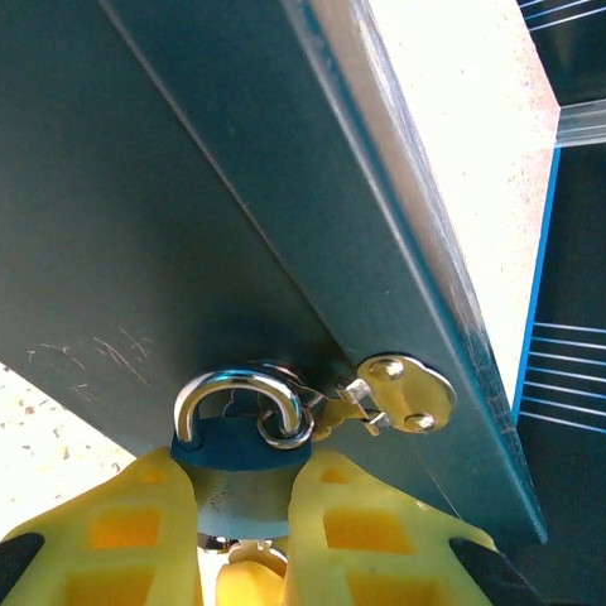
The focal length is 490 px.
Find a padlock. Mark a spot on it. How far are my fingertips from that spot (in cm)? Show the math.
Where the fingertips would meet: pixel (243, 482), depth ≈ 9.3 cm
Padlock: pixel (241, 463), depth ≈ 8.0 cm
Forward = object depth - fingertip depth = 8.0 - 9.3 = -1.3 cm
Right of the fingertips ≈ -0.1 cm
Down from the fingertips ≈ -0.8 cm
Total distance = √(forward² + right² + down²) = √((-1.3)² + (-0.1)² + (-0.8)²) = 1.5 cm
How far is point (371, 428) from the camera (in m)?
0.082
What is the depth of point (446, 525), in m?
0.065
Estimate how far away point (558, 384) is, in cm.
57.6
